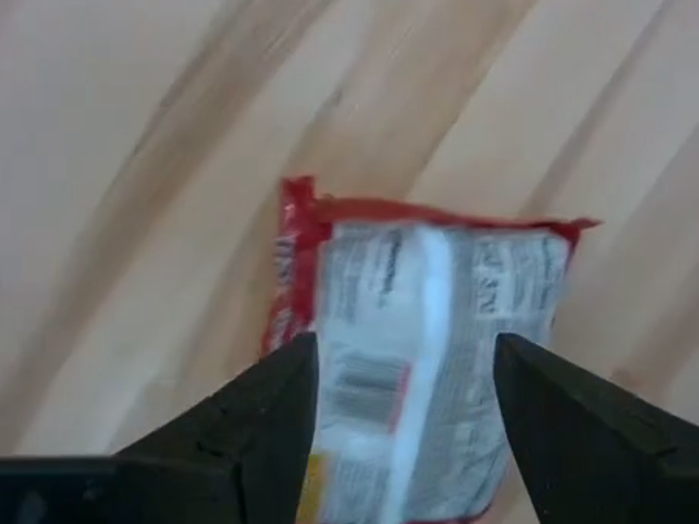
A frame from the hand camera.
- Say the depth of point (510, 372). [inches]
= 4
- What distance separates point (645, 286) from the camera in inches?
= 9
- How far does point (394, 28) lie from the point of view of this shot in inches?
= 7
